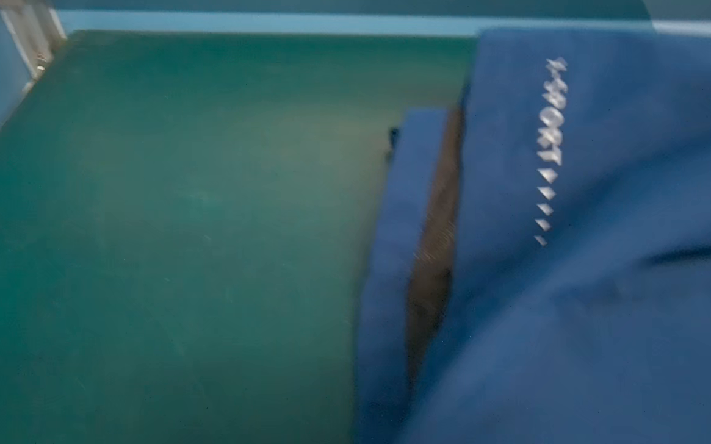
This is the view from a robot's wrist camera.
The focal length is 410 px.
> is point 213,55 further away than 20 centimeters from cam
yep
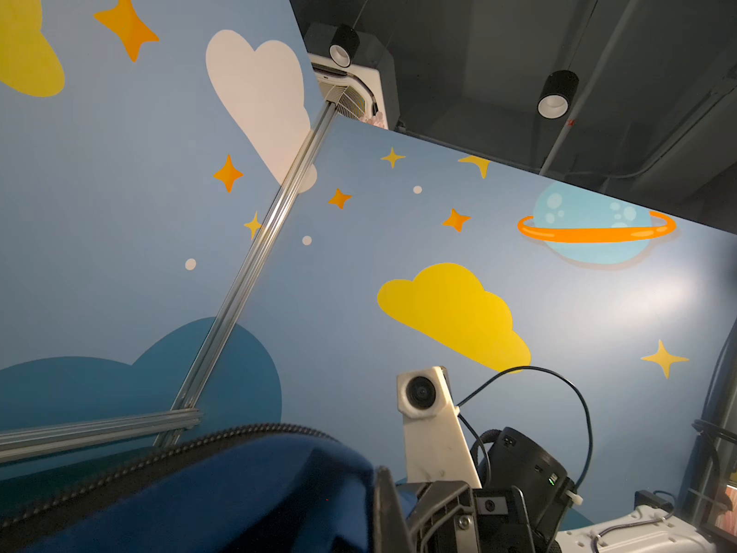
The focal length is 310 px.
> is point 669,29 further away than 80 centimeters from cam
yep
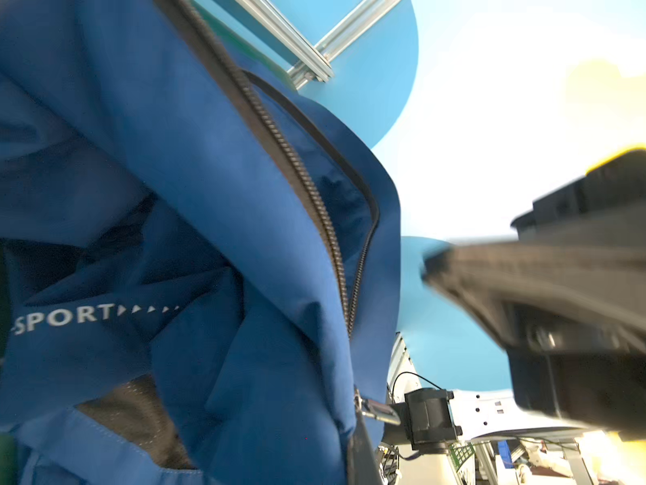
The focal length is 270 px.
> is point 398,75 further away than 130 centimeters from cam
nope
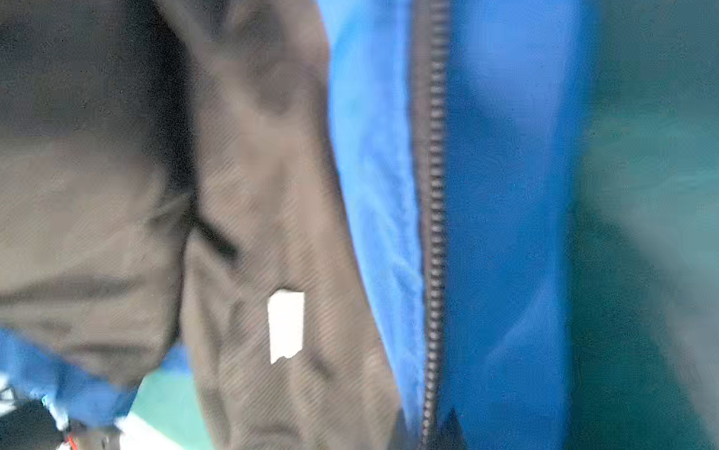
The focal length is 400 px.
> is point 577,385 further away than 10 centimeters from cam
yep
